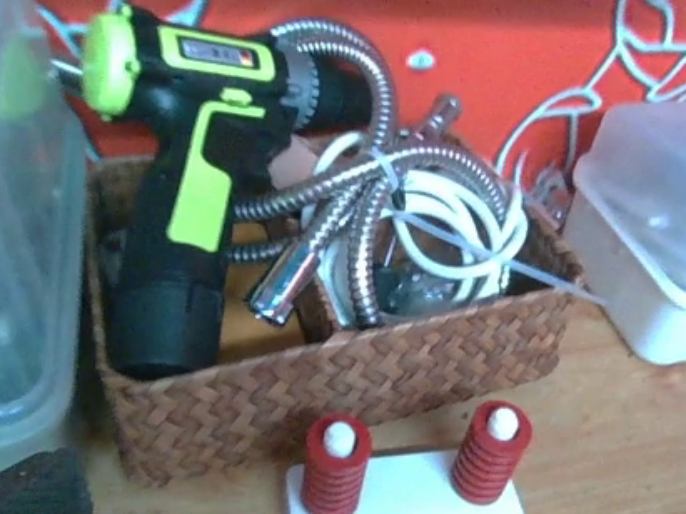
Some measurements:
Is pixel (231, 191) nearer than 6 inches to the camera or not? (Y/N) N
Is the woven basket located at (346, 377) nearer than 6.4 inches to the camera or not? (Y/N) N
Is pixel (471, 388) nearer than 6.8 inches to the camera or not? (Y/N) N
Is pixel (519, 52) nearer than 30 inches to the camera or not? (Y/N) Y
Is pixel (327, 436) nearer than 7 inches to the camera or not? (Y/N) N
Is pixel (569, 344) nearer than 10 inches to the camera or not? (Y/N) N
